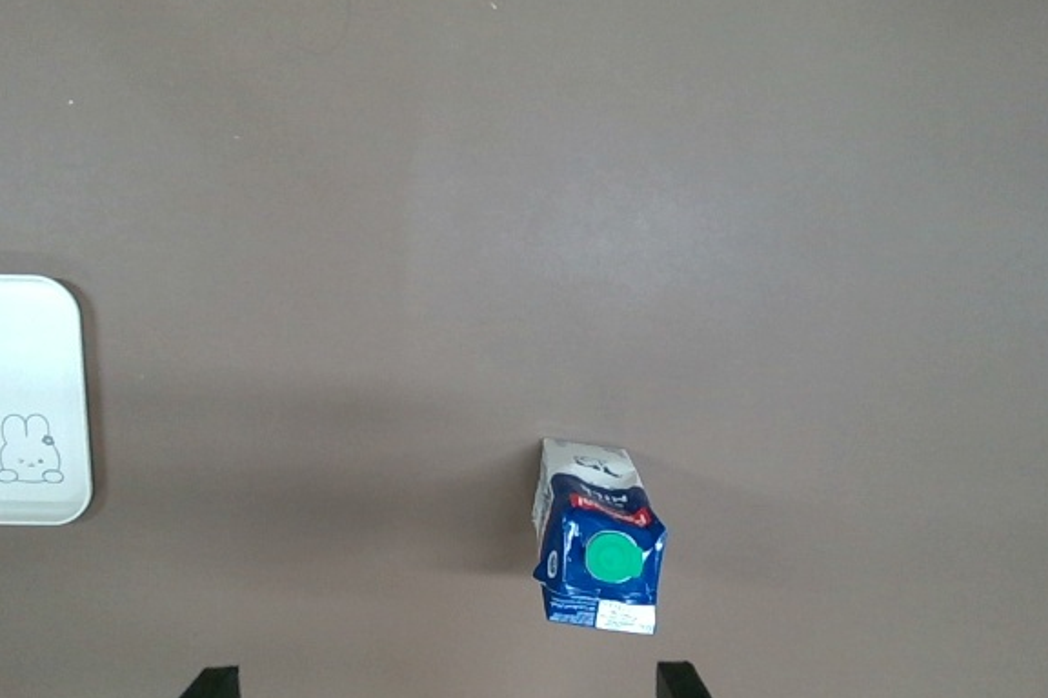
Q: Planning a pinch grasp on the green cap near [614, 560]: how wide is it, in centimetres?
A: 3.5 centimetres
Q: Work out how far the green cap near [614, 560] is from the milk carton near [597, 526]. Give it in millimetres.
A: 25 millimetres
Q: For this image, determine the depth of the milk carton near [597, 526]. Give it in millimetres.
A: 452 millimetres
